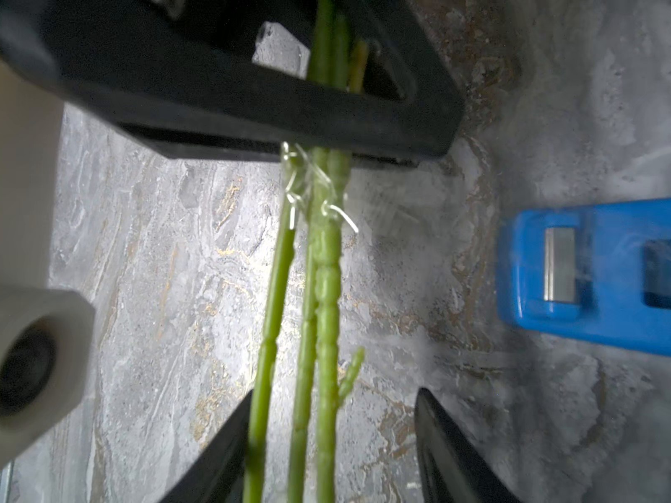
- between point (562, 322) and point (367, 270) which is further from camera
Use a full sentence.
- Between point (562, 322) and point (367, 270), the one lying at greater depth is point (367, 270).
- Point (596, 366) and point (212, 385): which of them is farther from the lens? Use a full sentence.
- Of the two, point (596, 366) and point (212, 385), the farther is point (212, 385).
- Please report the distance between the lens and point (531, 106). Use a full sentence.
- From where the picture was taken, point (531, 106) is about 144 millimetres away.
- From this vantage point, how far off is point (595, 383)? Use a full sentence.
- Relative to the camera, point (595, 383) sits at a depth of 125 millimetres.
